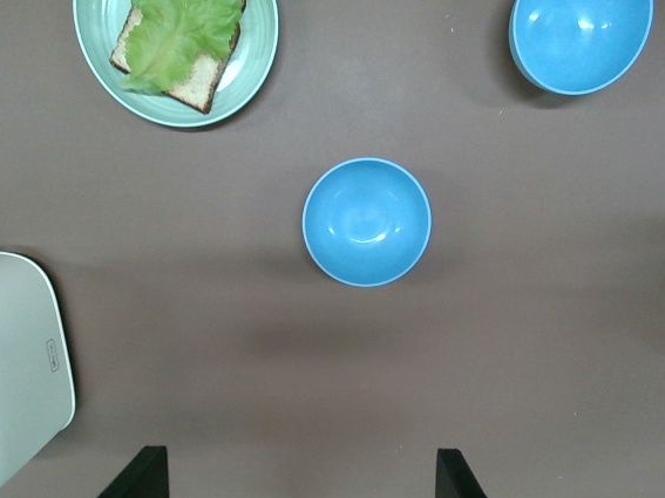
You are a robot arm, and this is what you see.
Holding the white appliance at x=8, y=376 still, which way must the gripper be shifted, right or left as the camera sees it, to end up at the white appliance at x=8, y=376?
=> left
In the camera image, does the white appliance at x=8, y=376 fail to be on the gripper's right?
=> yes
